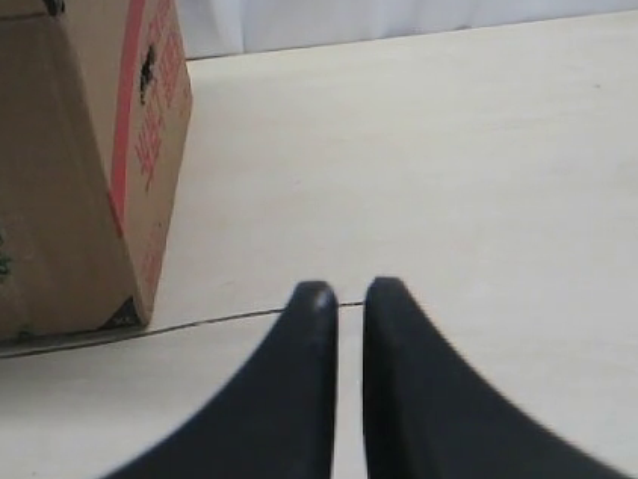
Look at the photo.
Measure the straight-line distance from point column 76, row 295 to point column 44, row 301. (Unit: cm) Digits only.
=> 1.6
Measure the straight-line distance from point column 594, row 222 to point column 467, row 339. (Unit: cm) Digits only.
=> 11.8
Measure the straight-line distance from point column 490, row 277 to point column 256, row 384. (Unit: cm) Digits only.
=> 32.1
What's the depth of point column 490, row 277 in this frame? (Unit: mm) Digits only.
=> 391
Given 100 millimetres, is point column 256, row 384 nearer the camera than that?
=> Yes
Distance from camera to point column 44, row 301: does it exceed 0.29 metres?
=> Yes
